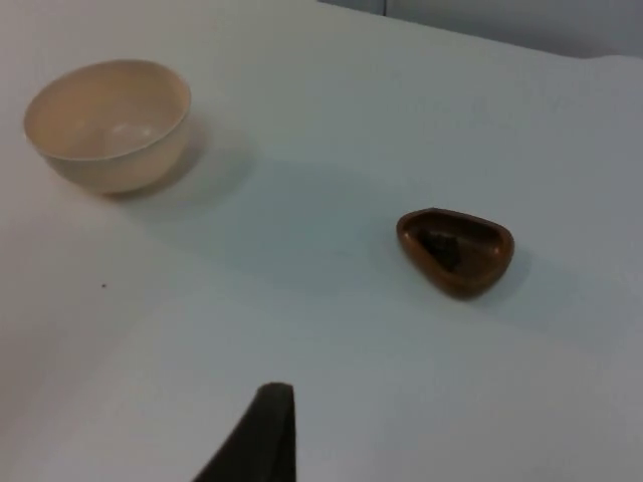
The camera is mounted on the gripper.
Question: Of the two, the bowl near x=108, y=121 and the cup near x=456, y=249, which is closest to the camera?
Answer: The cup.

